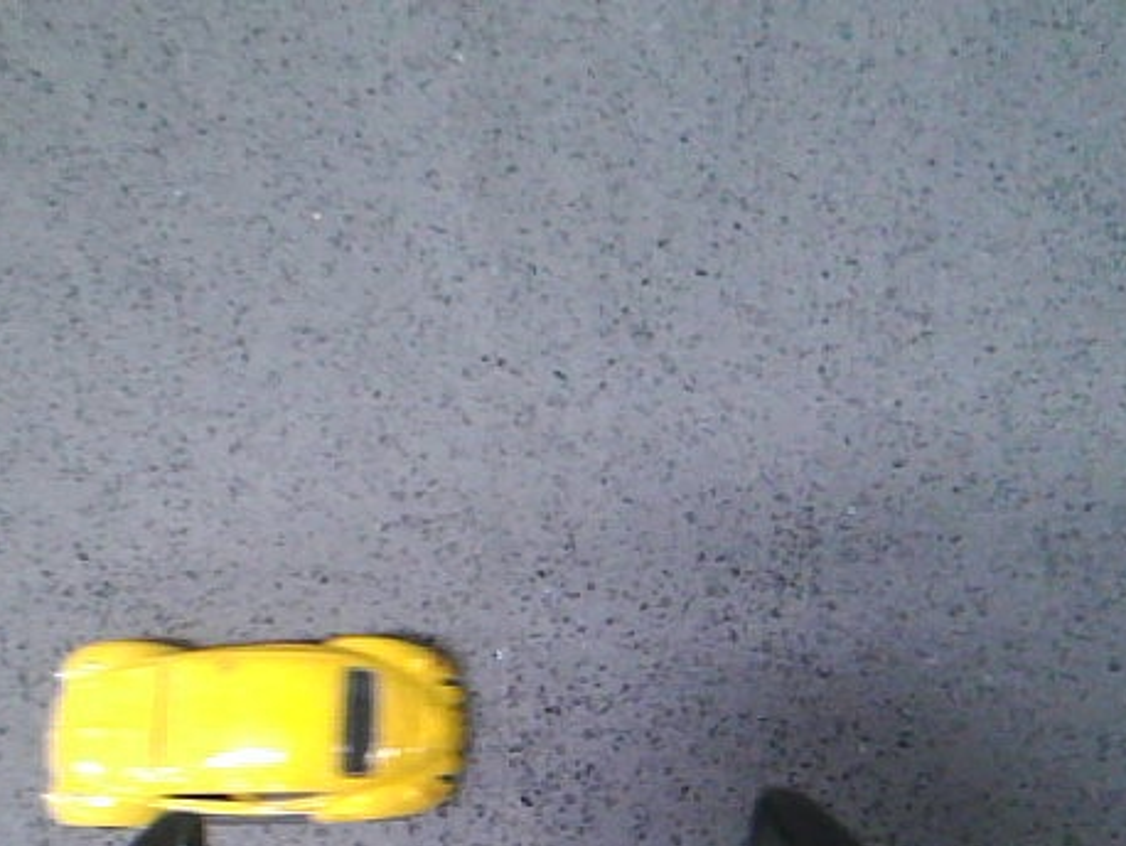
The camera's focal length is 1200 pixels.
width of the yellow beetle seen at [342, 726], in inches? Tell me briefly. The real-world width of the yellow beetle seen at [342, 726] is close to 1.6in.
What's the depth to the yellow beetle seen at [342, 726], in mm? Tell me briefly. From where the picture was taken, the yellow beetle seen at [342, 726] is about 287mm away.
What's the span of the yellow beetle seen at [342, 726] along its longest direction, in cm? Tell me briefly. At its longest, the yellow beetle seen at [342, 726] measures roughly 10.4cm.
